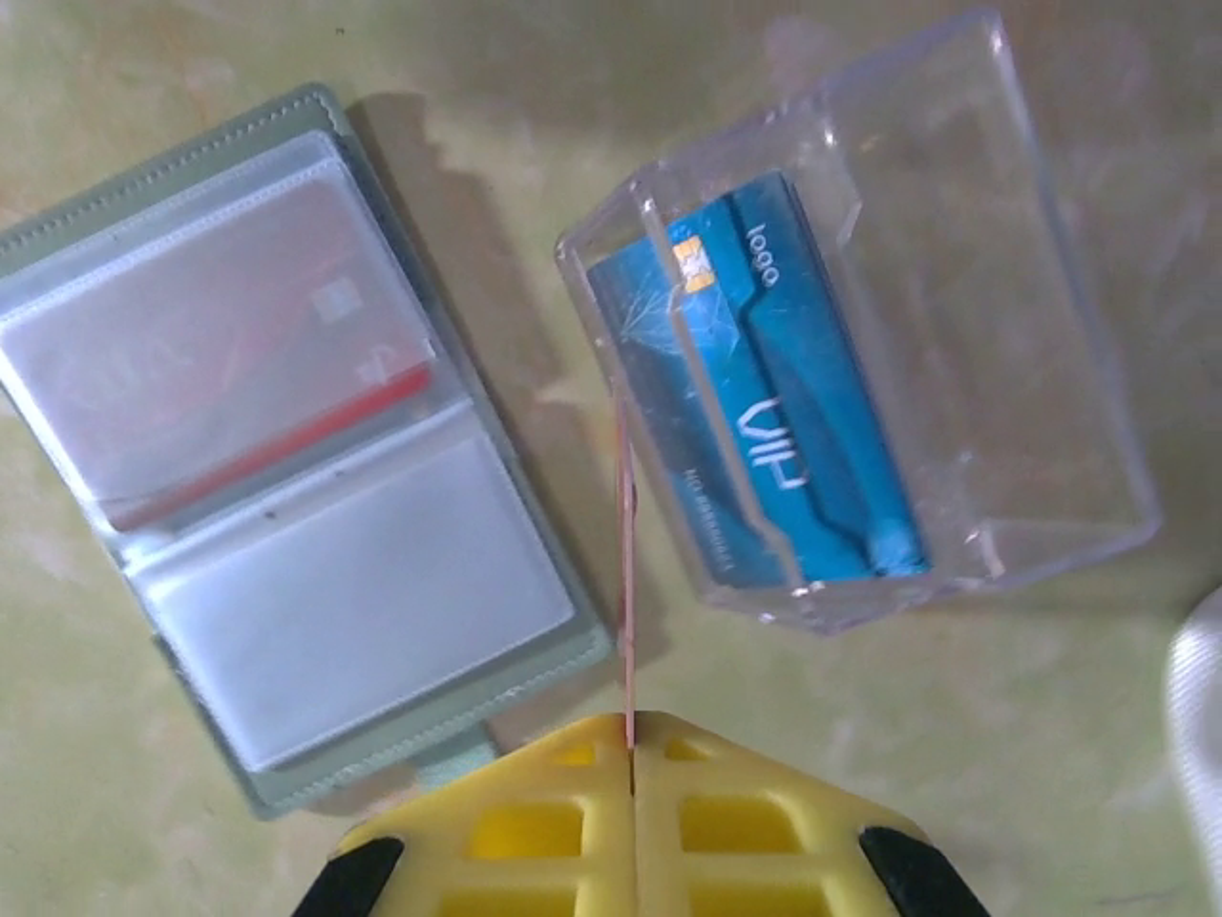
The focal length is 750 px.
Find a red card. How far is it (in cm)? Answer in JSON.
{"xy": [209, 363], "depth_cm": 17.6}
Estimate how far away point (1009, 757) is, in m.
0.213
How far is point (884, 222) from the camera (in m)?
0.193
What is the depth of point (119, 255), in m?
0.173
